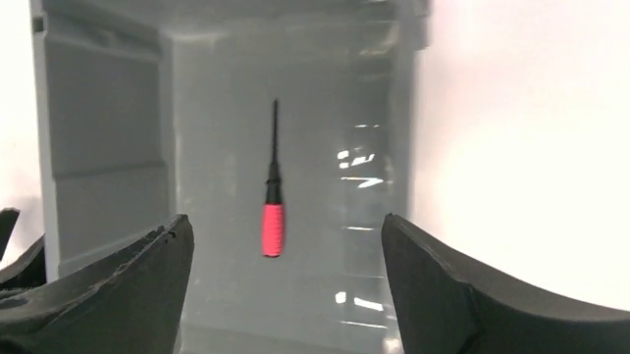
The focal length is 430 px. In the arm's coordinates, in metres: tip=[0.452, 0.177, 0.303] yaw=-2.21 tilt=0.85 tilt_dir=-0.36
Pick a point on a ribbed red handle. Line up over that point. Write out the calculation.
Ribbed red handle: pixel (272, 209)
Where the gripper would land: (378, 167)
Gap right in the picture ≈ -0.108 m
Gap up in the picture ≈ -0.044 m
Picture right, in the arm's axes = (cos(yaw), sin(yaw)) = (cos(-2.21), sin(-2.21)) = (-0.597, -0.803)
Picture up, in the arm's axes = (-sin(yaw), cos(yaw)) = (0.803, -0.597)
Move = gap right × picture right + gap up × picture up = -0.108 × (-0.597, -0.803) + (-0.044) × (0.803, -0.597) = (0.029, 0.113) m
Target = tip + move = (0.452, 0.177) + (0.029, 0.113) = (0.481, 0.290) m
Distance to move = √(0.029² + 0.113²) = 0.117 m
Lined up to begin with (within 0.02 m)? 0.117 ≥ 0.02, so no
